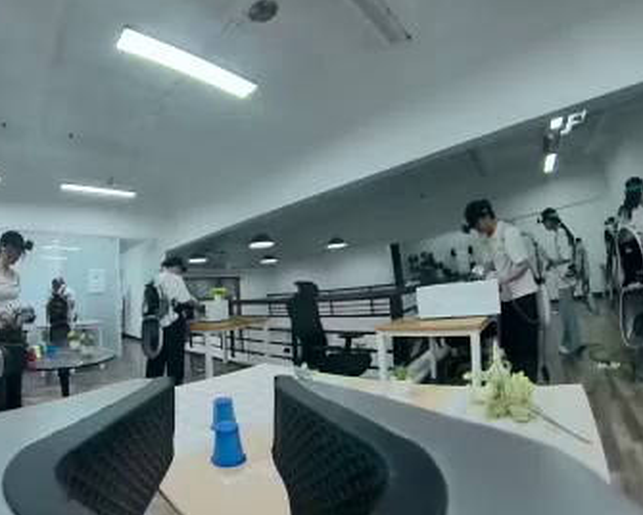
<question>Report the depth value at pixel (304,196). No need to be exact.</question>
<answer>Pixel (304,196) is at a depth of 3.5 m.</answer>
<question>need distance pixel (187,396) to pixel (304,196)
No need to be exact.</question>
<answer>Pixel (187,396) and pixel (304,196) are 2.9 m apart.</answer>
<question>Which object has the greater depth, pixel (187,229) or pixel (398,87)?</question>
<answer>Of pixel (187,229) and pixel (398,87), the more distant from the viewpoint is pixel (187,229).</answer>
<question>Camera-to-pixel (304,54) range? No need to be exact.</question>
<answer>From the lens, pixel (304,54) is about 2.9 m away.</answer>
<question>Is pixel (139,181) nearer to the point the photo was taken from than pixel (480,298)? True or false?</question>
<answer>False</answer>
